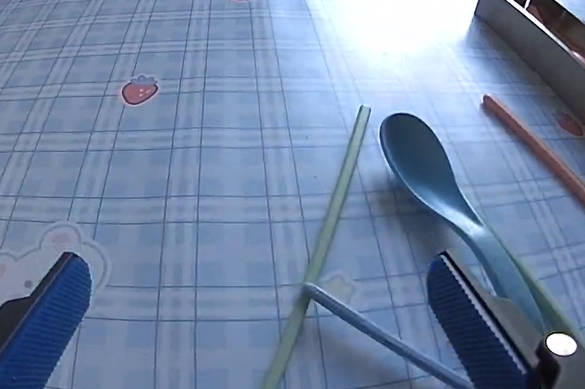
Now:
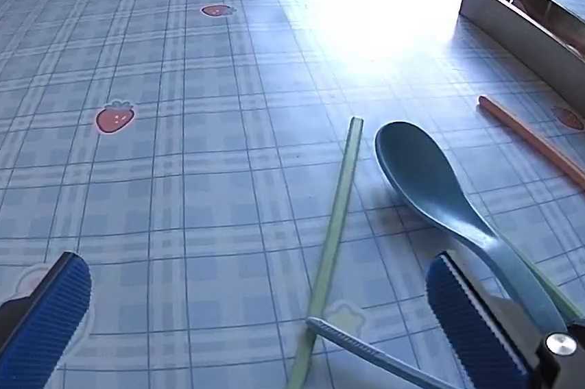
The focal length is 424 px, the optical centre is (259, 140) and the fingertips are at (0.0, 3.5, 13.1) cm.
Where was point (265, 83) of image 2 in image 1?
[282, 67]
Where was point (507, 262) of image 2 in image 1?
[492, 251]
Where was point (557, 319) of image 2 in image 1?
[532, 308]
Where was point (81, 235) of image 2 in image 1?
[103, 196]
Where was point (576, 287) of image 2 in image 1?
[556, 282]
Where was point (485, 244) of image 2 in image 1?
[473, 232]
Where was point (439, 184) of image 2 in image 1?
[436, 174]
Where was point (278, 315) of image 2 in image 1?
[277, 280]
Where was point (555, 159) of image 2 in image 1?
[550, 161]
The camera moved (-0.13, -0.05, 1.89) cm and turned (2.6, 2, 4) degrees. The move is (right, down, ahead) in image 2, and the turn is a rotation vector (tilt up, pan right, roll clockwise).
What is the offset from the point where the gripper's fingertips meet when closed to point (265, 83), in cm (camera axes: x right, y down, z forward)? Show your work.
Same point in image 1: (282, 67)
Lens distortion: small
Corrected for the turn = (282, 67) rotated by (-2.6, -2, -4) degrees = (263, 86)
Disparity in y = 86 - 83 = 3 px, too small to triangulate
Estimated depth ≈ 28.0 cm
Right of the camera = (x - centre x) * depth / focal length = (265 - 259) * 28.0 / 424 = 0.4 cm
Down from the camera = (y - centre y) * depth / focal length = (83 - 140) * 28.0 / 424 = -3.8 cm
From the fingertips = (right, down, depth) - fingertips = (0.4, -3.8, 28.0) - (0.0, 3.5, 13.1) = (0.4, -7.3, 14.9) cm
Between the fingers? no
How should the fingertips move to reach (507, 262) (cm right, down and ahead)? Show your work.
Same point in image 1: (492, 251)
Lens distortion: too large to triangulate
Estimated depth ≈ 15.2 cm
Right of the camera ≈ 10.5 cm
Down from the camera ≈ 5.2 cm
From the fingertips = (right, down, depth) - fingertips = (10.5, 5.2, 15.2) - (0.0, 3.5, 13.1) = (10.5, 1.7, 2.1) cm
Between the fingers? no
